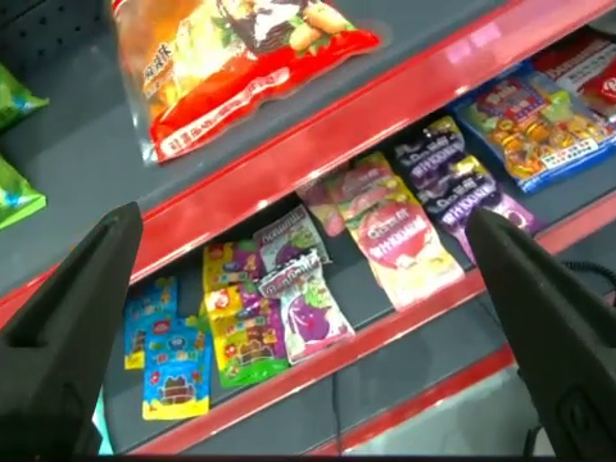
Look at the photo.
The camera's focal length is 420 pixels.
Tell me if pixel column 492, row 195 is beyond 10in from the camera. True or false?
True.
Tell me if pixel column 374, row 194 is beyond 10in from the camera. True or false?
True.
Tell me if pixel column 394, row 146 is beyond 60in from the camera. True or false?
False.
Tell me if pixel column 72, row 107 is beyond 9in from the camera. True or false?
True.
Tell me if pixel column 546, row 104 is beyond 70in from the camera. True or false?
False.
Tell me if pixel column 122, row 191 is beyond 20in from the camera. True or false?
False.
